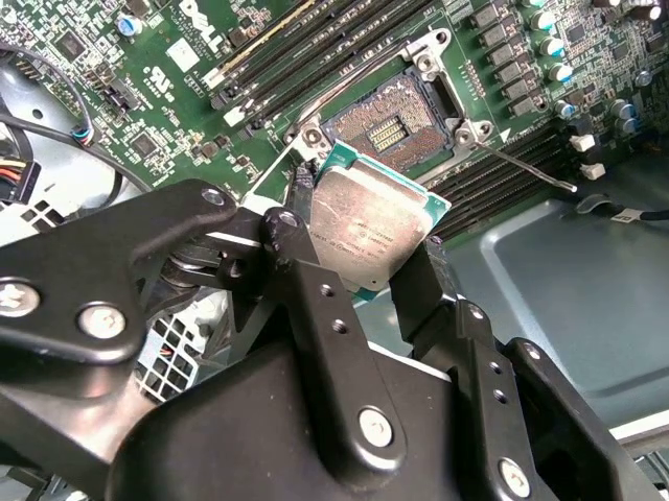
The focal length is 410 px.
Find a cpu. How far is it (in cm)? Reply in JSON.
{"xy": [360, 214], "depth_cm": 14.1}
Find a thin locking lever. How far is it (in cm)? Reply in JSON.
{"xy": [537, 173], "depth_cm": 24.5}
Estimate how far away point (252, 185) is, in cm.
25.2
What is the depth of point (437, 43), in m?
0.209
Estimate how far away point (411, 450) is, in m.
0.070
